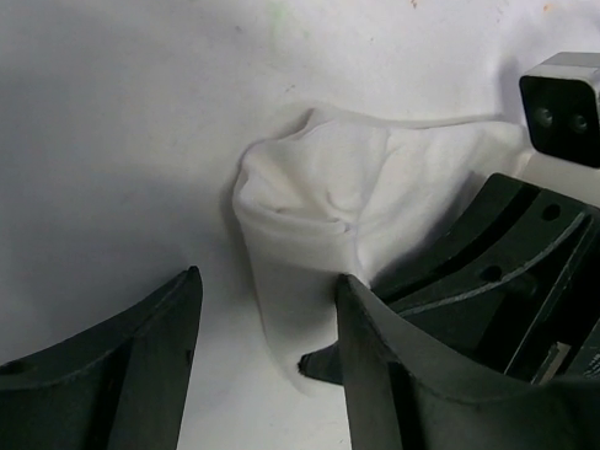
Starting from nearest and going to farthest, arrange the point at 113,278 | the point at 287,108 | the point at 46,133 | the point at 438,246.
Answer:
the point at 46,133 → the point at 113,278 → the point at 287,108 → the point at 438,246

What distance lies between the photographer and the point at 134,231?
0.434 feet

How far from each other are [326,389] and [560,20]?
0.739 ft

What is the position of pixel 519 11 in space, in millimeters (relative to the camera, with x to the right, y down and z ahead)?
(102, -100, 226)

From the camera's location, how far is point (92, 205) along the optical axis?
0.122 metres

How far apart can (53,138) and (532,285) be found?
0.176m

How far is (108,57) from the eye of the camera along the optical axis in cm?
11.2

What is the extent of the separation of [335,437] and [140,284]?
0.515ft

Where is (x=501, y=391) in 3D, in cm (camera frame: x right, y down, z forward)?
(2.7, 2.2, 6.4)

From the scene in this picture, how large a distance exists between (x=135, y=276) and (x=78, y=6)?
0.071m

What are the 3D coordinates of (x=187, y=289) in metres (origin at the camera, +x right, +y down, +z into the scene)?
(-0.030, 0.017, 0.129)

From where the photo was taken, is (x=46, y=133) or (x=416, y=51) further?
(x=416, y=51)

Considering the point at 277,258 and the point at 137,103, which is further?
the point at 277,258

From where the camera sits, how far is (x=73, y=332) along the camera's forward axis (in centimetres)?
13.0

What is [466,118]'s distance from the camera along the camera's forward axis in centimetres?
22.8

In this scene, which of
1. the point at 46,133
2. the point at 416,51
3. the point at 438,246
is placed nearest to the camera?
the point at 46,133

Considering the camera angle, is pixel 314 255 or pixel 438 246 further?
pixel 438 246

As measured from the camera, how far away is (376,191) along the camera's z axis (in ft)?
0.617

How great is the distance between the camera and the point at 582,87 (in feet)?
0.636

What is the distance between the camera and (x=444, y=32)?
0.635ft

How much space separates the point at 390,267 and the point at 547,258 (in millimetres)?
63

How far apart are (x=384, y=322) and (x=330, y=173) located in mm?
68

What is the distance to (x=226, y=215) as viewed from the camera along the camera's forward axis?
152 mm
